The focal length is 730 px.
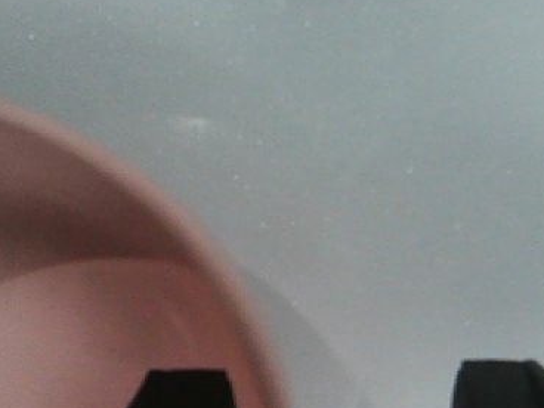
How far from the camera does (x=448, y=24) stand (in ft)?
0.512

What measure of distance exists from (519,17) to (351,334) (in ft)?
0.258

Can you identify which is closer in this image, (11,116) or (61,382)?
(11,116)

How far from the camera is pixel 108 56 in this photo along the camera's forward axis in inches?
6.57

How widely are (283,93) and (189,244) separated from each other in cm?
3.9

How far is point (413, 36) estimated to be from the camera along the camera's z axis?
158mm

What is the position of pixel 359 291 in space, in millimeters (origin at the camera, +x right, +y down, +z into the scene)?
(20, 20, 163)

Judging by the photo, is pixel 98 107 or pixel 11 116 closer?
pixel 11 116

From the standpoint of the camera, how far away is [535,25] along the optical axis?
0.500 feet

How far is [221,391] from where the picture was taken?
0.103 m

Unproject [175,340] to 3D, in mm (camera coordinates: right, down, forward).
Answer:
(-21, 30, 164)

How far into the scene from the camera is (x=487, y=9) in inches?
6.07

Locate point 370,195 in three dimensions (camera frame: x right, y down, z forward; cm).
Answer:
(2.2, -0.2, 16.1)

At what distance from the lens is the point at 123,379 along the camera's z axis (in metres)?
0.167

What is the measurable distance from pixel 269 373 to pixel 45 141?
0.069 metres

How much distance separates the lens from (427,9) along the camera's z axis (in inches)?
6.17

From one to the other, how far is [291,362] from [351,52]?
0.072 meters

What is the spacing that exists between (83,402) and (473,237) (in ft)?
0.320

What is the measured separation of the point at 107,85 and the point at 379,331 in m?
0.083

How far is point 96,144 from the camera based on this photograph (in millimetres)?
156
